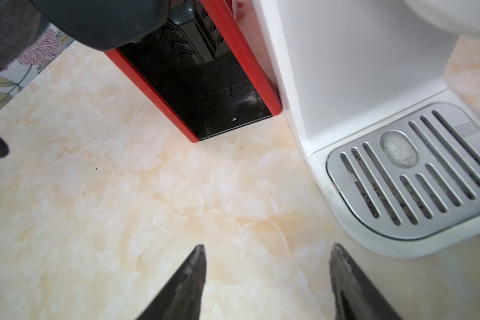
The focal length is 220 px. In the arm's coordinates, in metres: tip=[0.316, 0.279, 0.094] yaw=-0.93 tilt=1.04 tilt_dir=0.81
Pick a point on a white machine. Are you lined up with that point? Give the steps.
White machine: pixel (416, 174)
Where the gripper would land, going straight down: (299, 268)
Gap right in the picture ≈ 0.088 m
Gap up in the picture ≈ 0.051 m
Picture right, in the arm's axes = (cos(yaw), sin(yaw)) = (cos(-0.93), sin(-0.93)) = (0.598, -0.802)
Picture up, in the arm's axes = (-sin(yaw), cos(yaw)) = (0.802, 0.598)
Move = gap right × picture right + gap up × picture up = 0.088 × (0.598, -0.802) + 0.051 × (0.802, 0.598) = (0.094, -0.040) m
Goal = tip + move = (0.316, 0.279) + (0.094, -0.040) = (0.410, 0.239) m
Length of the move = √(0.094² + (-0.040)²) = 0.102 m
Lined up (within 0.02 m)? 0.102 ≥ 0.02, so no
